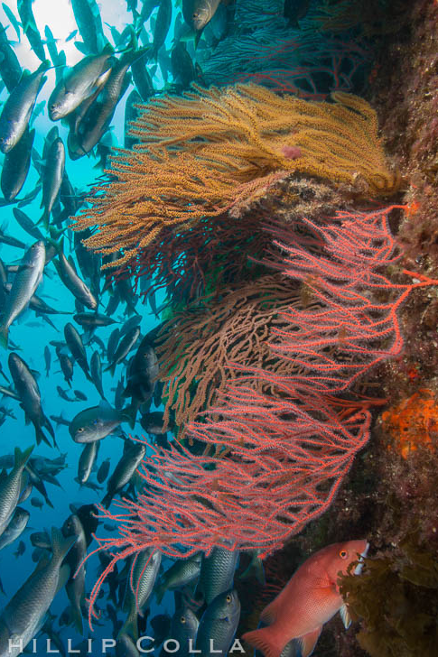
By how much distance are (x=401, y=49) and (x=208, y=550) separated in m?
3.30

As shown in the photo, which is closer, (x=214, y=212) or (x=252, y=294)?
(x=214, y=212)

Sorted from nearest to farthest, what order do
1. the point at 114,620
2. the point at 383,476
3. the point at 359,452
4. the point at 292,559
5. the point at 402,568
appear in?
the point at 402,568 → the point at 383,476 → the point at 359,452 → the point at 292,559 → the point at 114,620

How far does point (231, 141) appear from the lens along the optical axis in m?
2.41

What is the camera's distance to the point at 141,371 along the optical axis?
3757mm

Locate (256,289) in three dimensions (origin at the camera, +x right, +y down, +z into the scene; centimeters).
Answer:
(32, -33, 302)

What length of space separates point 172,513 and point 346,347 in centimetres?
157

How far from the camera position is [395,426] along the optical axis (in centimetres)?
167

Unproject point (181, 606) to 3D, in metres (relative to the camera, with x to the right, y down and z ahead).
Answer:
(-0.45, 3.25, 4.21)

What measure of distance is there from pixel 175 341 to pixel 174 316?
15.7 inches

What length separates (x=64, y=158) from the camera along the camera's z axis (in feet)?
12.7

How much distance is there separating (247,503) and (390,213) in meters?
1.86

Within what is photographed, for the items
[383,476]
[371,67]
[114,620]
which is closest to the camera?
[383,476]

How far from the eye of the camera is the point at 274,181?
200 cm

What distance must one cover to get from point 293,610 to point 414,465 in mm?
1100

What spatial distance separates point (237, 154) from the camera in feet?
6.71

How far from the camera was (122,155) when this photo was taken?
2731 mm

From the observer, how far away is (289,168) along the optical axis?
2.04 m

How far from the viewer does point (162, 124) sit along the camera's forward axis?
2634 mm

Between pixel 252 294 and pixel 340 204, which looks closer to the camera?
pixel 340 204

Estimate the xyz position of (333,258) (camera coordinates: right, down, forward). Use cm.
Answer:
(76, -47, 240)

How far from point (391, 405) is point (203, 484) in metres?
1.21

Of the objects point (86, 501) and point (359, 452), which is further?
point (86, 501)
